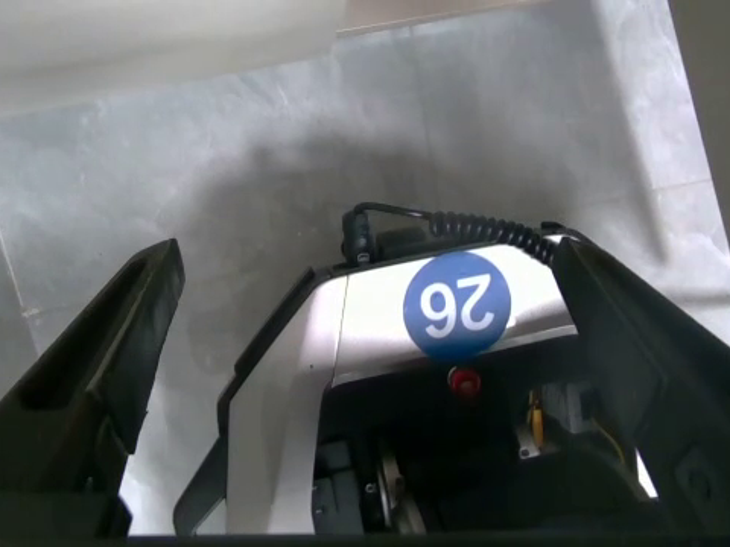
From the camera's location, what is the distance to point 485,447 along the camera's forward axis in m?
0.504

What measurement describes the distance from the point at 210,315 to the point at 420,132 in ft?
1.201

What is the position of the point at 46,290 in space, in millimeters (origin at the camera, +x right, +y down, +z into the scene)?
(-408, 22, 604)

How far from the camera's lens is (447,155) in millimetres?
666

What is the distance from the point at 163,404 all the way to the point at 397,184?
0.435 metres

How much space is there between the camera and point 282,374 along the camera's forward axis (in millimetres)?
429

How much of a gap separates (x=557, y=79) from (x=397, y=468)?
53.5cm

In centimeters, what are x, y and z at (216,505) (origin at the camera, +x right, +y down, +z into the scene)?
(-14.7, 22.8, 47.4)

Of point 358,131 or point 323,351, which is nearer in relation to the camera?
point 323,351

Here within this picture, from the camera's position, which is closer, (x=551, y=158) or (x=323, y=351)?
(x=323, y=351)

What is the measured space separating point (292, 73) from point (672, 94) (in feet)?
1.697

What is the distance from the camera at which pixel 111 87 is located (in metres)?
0.452

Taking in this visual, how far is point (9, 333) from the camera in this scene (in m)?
0.570

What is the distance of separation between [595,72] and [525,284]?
401 mm

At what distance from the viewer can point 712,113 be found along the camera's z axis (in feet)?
1.891

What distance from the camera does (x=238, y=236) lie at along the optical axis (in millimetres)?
634

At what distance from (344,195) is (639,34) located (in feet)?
1.471

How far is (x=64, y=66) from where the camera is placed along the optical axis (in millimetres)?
359

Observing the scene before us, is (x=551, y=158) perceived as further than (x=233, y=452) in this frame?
Yes

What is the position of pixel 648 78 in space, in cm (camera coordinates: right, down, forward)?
(38.2, -26.4, 69.2)

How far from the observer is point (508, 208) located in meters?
0.693
